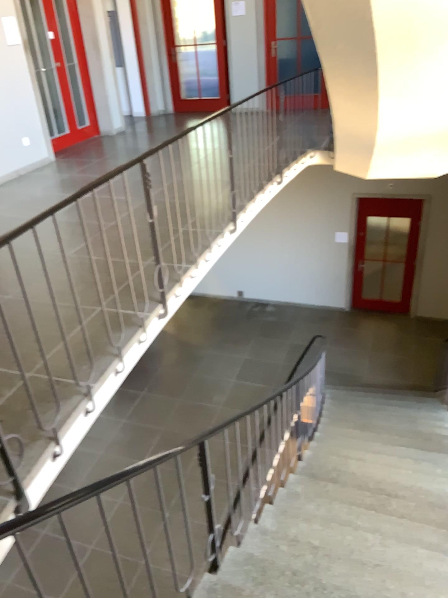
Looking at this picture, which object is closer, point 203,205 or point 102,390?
point 102,390

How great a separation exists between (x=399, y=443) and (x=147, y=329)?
317cm

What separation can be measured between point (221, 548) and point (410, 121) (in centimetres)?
319

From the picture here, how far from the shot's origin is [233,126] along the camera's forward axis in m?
4.06

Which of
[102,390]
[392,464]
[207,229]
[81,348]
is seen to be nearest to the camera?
[102,390]

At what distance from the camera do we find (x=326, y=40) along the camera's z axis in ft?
9.21

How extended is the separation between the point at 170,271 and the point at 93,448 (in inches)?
60.7

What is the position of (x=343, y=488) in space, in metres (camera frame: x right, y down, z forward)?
(0.91, 1.49, 3.82)

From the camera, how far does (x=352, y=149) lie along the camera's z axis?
4609 mm

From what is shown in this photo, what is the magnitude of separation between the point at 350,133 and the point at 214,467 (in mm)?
3034

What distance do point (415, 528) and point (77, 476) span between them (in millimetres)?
2335

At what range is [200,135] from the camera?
3484 mm

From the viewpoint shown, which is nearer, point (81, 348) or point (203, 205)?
point (81, 348)

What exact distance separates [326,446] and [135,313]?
2.54 m

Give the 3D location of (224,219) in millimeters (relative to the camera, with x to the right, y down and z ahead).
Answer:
(8, -598, 4117)

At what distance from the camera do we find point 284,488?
12.1 feet

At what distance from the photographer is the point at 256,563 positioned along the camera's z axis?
106 inches

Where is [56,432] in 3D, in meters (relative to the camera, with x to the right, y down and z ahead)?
(-0.72, 0.60, 2.17)

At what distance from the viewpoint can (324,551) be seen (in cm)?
287

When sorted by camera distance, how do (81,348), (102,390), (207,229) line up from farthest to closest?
(207,229) → (81,348) → (102,390)

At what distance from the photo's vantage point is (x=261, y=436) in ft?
10.1

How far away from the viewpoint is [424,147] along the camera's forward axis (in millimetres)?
4199
